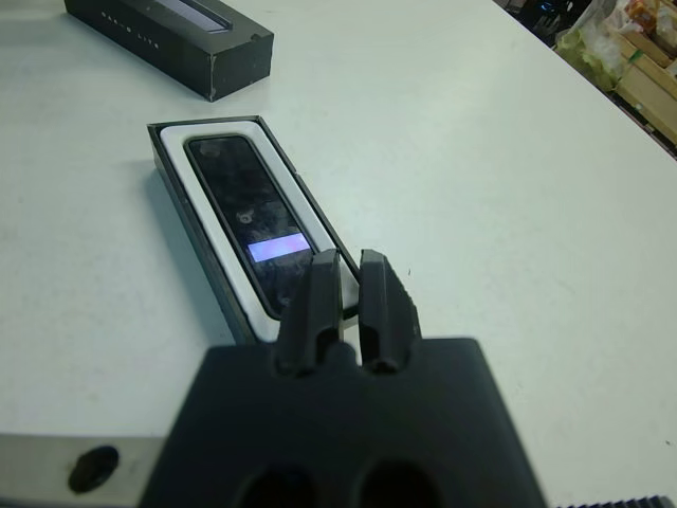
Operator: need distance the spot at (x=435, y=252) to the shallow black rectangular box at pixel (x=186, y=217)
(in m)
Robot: ~0.118 m.
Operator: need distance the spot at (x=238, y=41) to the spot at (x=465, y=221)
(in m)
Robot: ~0.161 m.
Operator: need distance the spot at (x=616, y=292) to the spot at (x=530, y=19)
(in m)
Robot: ~4.358 m.
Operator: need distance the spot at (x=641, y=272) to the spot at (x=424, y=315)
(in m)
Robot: ~0.195 m.
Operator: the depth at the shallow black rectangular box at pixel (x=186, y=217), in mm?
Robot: ~110 mm.
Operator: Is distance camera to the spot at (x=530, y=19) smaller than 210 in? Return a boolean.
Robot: True
